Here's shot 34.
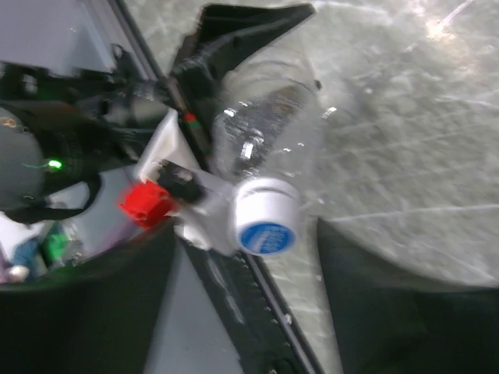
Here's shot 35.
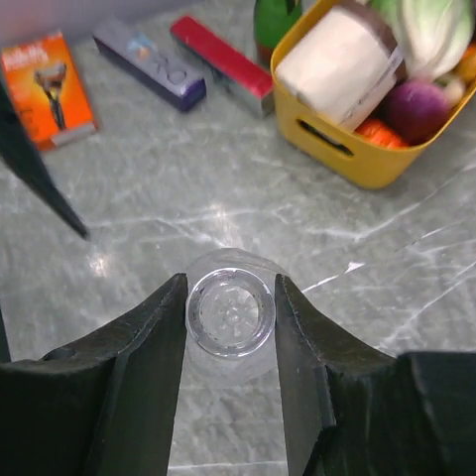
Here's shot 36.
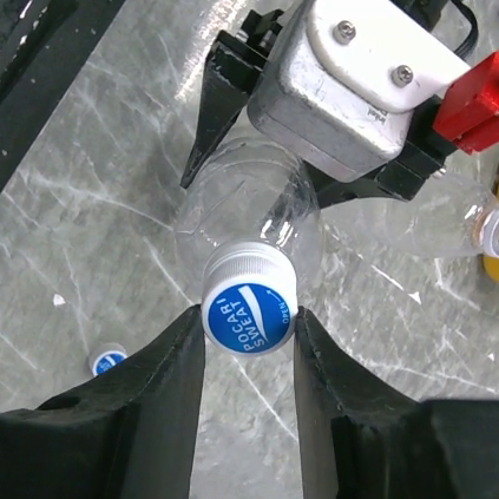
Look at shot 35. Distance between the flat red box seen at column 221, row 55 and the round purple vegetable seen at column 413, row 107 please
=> About 10.5 inches.
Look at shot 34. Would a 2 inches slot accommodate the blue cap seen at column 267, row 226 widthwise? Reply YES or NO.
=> YES.
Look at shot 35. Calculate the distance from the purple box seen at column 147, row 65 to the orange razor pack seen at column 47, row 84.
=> About 6.0 inches.
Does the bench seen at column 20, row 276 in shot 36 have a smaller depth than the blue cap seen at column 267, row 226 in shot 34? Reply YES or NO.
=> NO.
